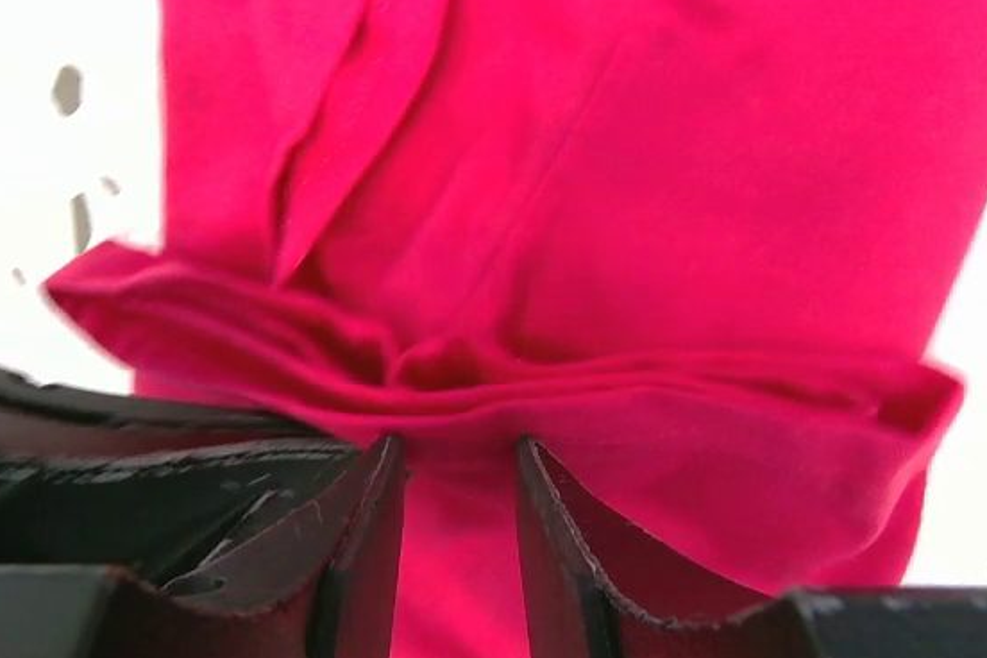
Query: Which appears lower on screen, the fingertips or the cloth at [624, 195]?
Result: The fingertips
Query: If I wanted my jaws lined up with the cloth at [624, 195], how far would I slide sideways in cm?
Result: 3.4 cm to the right
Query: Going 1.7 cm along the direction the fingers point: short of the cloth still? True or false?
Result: True
